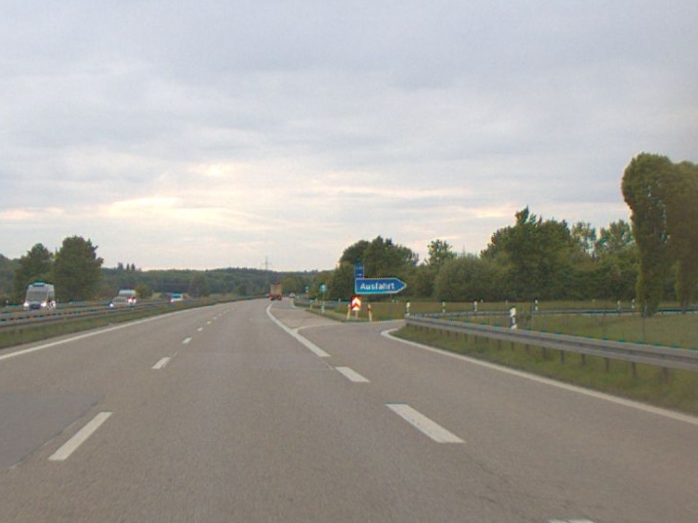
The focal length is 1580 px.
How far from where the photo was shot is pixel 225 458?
15.0m

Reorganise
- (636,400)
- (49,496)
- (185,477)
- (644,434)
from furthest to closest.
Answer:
(636,400)
(644,434)
(185,477)
(49,496)

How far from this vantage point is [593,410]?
864 inches

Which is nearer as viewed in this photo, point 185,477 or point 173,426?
point 185,477

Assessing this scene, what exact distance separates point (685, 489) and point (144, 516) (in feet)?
15.0

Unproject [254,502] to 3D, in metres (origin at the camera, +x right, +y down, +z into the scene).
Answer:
(-0.71, 1.72, 11.71)

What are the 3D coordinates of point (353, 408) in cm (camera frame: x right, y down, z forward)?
(6, 194, 2180)

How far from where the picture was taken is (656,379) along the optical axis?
25.9 metres

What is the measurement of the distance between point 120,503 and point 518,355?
26.2m

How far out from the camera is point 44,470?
13.8 m

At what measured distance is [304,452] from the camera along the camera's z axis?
1559cm

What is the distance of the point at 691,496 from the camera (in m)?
12.4

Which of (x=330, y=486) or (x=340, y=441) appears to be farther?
(x=340, y=441)

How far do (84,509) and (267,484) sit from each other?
211cm

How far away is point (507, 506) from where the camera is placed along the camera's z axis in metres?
11.7

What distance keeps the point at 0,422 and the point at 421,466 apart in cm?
661

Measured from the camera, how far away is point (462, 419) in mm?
19952

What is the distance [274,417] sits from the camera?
20.1m

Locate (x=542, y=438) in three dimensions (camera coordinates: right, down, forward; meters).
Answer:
(2.13, 1.86, 17.44)

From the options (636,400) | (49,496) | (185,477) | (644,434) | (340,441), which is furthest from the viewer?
(636,400)

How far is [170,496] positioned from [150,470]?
1.83 m

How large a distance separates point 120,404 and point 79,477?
29.5 ft
